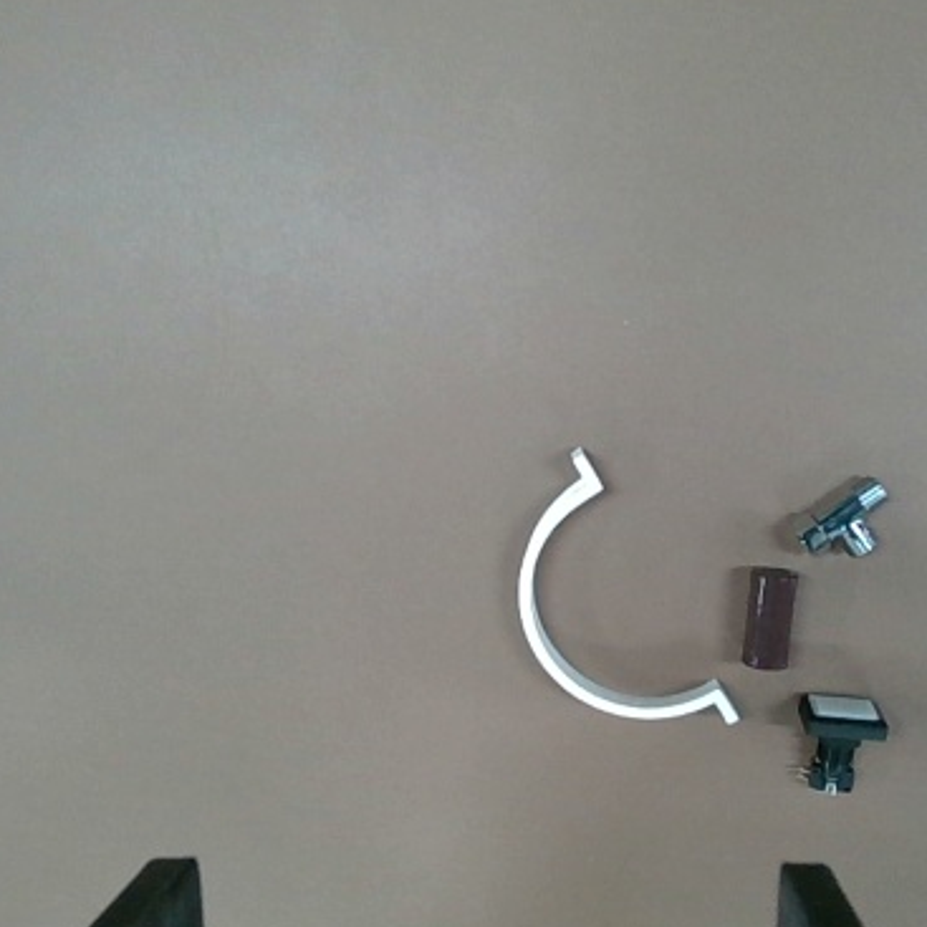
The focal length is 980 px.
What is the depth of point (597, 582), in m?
0.632
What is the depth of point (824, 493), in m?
0.614
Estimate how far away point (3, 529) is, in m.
0.645
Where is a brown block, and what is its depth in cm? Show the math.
Position in the image: (774, 620)
Endpoints: (763, 670), (774, 570)
Apparent size = √((774 − 763)² + (670 − 570)²) = 101 px
Real size ≈ 6.3 cm
Depth = focal length × real size ÷ apparent size = 980 × 6.3 ÷ 101 = 61.1 cm
